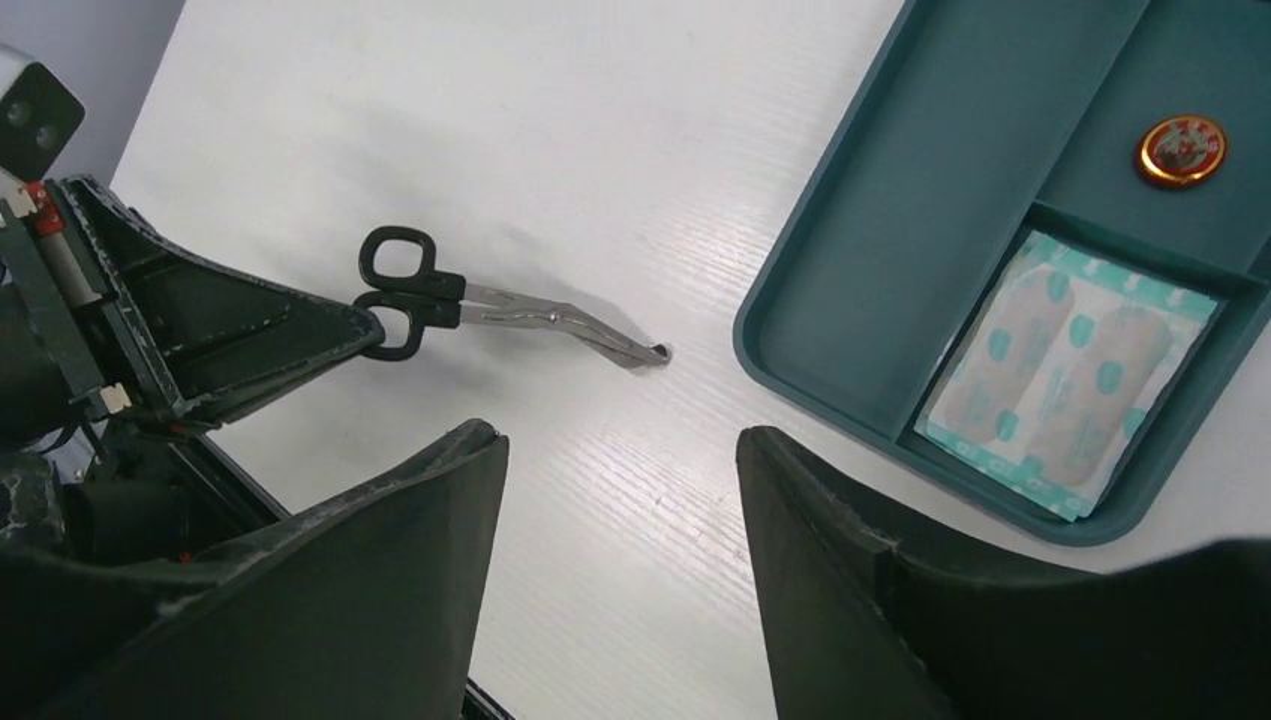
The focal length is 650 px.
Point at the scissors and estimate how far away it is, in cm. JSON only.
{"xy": [508, 312], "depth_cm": 31.9}
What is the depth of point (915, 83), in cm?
27.9
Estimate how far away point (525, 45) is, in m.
0.366
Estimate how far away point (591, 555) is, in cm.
31.8
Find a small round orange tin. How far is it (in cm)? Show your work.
Pixel: (1180, 147)
Endpoints: (1181, 116), (1181, 188)
Apparent size = 188 - 116 = 72 px
Physical size: about 2.7 cm
Depth = focal length * physical size / apparent size = 650 * 2.7 / 72 = 24.4 cm
